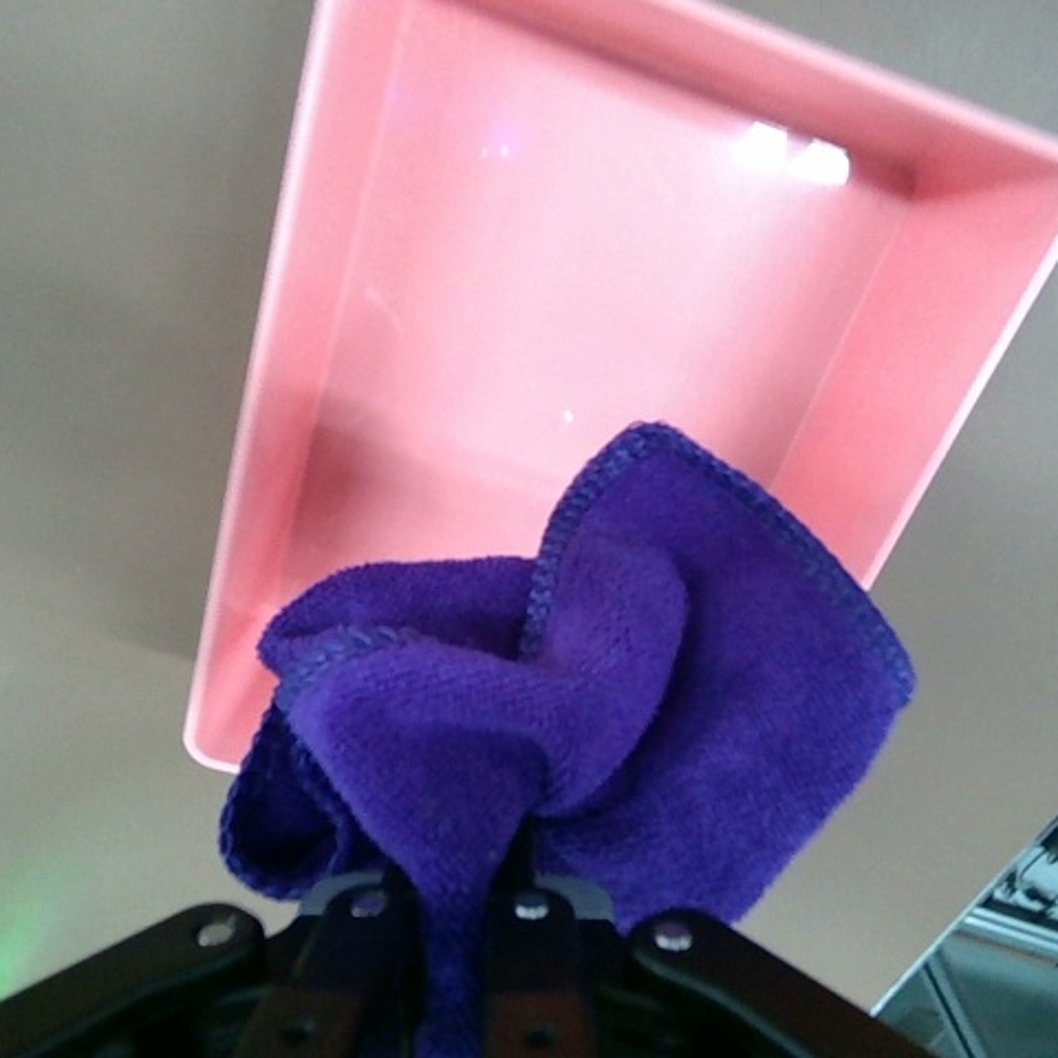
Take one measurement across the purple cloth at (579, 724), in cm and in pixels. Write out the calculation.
Real span ~ 12.3 cm
Edges: (258, 892), (854, 581)
Span in pixels = sqrt((854 - 258)**2 + (892 - 581)**2) = 672 px
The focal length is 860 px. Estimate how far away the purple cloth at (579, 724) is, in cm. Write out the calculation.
Distance from the camera = focal length * real span / span in pixels = 860 * 12.3 / 672 = 15.7 cm
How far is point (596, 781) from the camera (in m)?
0.143
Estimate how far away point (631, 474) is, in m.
0.171
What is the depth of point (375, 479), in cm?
41.0
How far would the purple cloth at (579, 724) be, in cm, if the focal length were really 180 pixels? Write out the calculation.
Distance from the camera = focal length * real span / span in pixels = 180 * 12.3 / 672 = 3.3 cm
